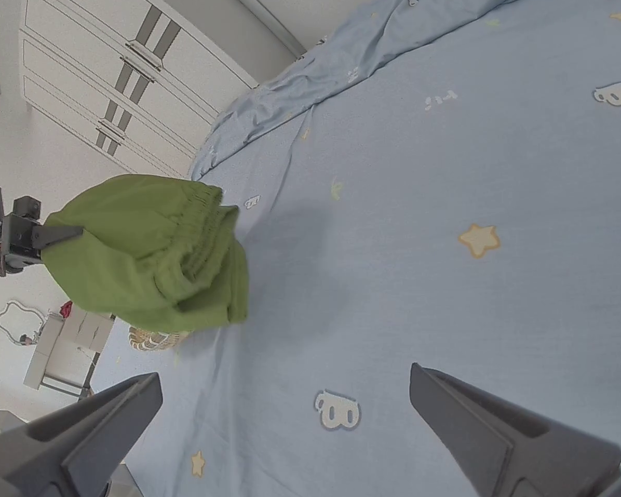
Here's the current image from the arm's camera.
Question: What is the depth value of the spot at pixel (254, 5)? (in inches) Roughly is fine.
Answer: 47 inches

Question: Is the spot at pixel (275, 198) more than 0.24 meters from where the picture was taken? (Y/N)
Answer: Y

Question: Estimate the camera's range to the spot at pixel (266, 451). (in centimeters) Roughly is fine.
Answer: 24 centimeters

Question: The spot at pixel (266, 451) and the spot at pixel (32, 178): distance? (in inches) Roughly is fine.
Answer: 134 inches

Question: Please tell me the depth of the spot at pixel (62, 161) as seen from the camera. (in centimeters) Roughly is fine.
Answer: 201 centimeters

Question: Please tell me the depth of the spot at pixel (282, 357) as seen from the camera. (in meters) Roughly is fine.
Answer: 0.30 meters

